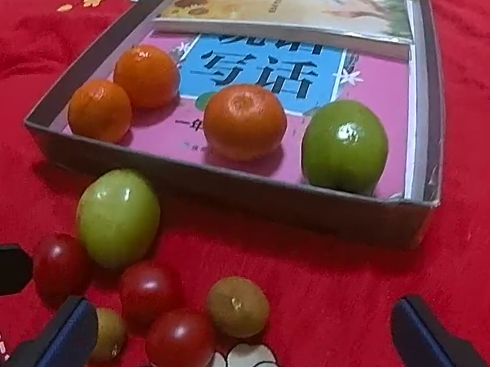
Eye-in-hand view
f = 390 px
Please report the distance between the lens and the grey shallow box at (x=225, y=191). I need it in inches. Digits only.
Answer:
6.9
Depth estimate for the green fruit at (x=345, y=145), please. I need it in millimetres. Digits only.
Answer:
156
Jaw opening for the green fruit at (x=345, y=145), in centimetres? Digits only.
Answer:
3.8
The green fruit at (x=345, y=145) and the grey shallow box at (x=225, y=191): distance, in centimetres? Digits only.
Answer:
5.7
